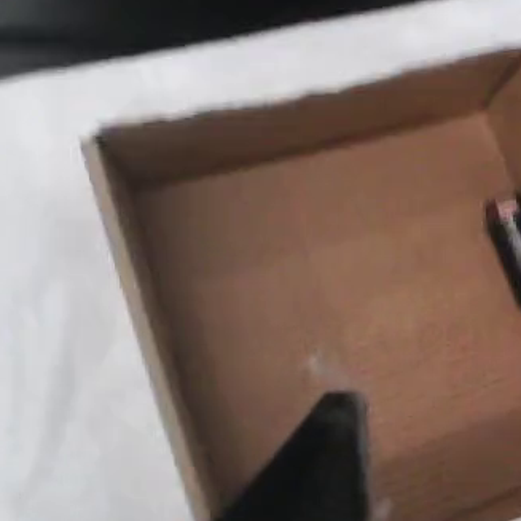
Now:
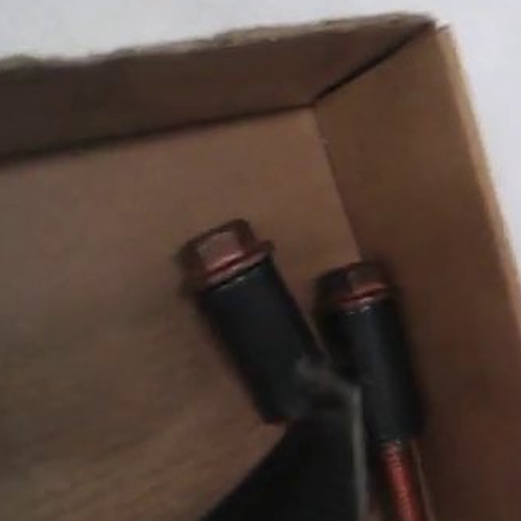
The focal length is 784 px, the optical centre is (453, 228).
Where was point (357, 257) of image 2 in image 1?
[513, 189]
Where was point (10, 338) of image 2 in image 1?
[324, 236]
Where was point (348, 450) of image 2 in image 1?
on the gripper
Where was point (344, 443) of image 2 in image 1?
on the gripper
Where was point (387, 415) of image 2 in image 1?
out of view
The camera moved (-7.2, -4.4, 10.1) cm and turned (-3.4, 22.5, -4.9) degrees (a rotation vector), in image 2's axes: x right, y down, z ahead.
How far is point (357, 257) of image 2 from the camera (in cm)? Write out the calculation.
Same point in image 1: (513, 189)
Lens distortion: small
With the camera's turn undone = (513, 189) rotated by (3.4, -22.5, 4.9) degrees = (202, 130)
Parallax in x = 202 - 357 = -155 px
Pixels from centre = 202 - 453 = -251 px
Depth = (focal length * move right - pixels from centre * move ahead) / parallax = (784 * (-7.2) - (-251) * 10.1) / (-155) = (-5644.8 - (-2535.1)) / (-155) = -3109.7 / (-155) = 20.1 cm
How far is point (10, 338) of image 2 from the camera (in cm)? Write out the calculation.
Same point in image 1: (324, 236)
Lens distortion: too large to triangulate
Depth: about 15.4 cm
